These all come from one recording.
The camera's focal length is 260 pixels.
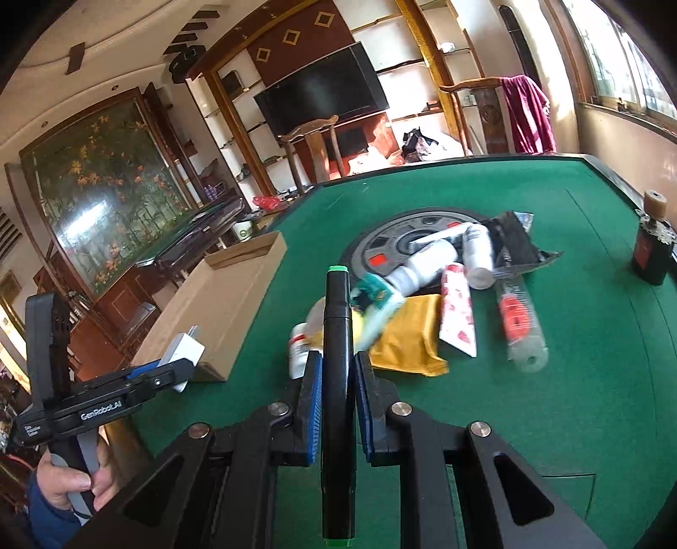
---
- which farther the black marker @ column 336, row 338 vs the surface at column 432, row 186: the surface at column 432, row 186
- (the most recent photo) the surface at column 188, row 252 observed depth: 62 inches
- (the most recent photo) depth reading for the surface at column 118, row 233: 83 inches
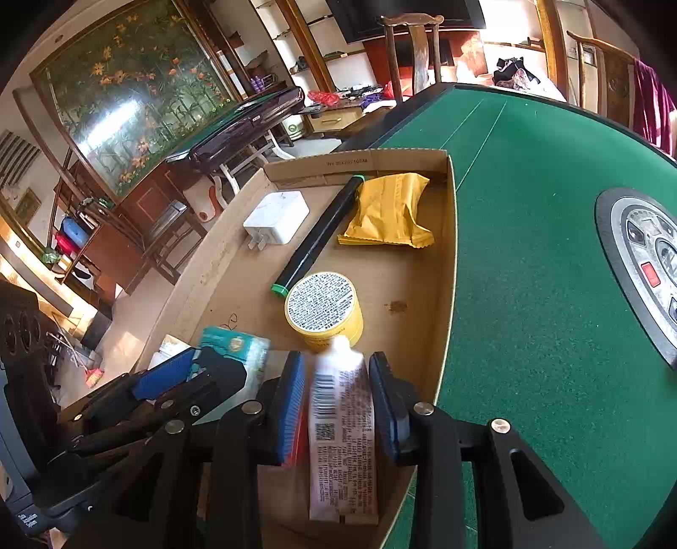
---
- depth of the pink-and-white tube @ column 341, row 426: 5 inches
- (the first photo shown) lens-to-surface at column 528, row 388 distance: 5 inches
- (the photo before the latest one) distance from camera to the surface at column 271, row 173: 109 inches
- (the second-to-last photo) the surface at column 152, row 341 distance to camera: 15 inches
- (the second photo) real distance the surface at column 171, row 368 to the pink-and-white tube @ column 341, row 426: 5 inches
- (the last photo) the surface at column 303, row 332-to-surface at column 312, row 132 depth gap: 88 inches
